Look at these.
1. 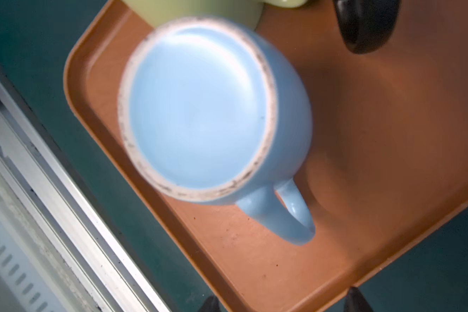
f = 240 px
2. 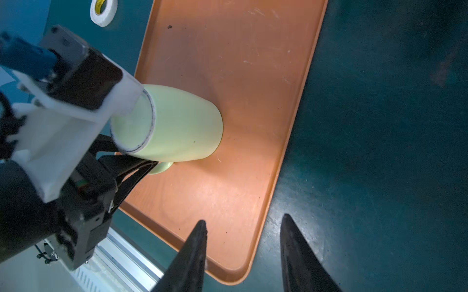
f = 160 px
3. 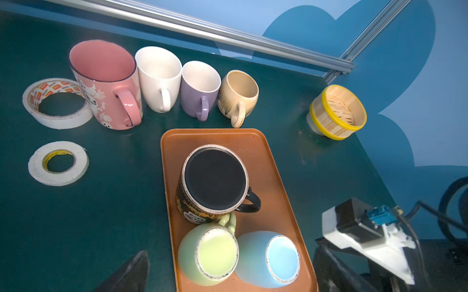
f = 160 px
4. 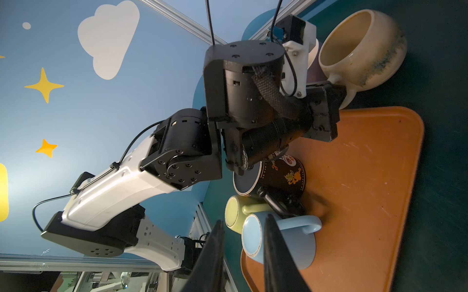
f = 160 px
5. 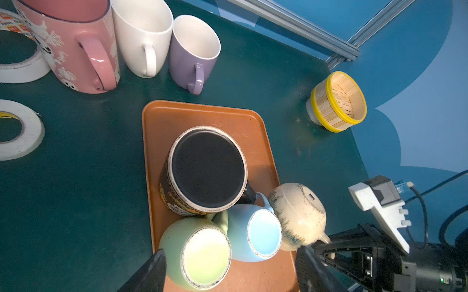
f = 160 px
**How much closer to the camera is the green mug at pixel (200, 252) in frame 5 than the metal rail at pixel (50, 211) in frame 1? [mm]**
45 millimeters

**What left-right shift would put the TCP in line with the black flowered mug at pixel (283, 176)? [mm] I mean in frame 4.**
Right by 90 millimeters

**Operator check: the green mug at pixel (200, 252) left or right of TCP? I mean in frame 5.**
Left

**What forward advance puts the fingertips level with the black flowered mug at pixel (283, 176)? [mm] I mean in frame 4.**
182 millimeters

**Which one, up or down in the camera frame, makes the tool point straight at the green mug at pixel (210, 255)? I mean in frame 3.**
Down

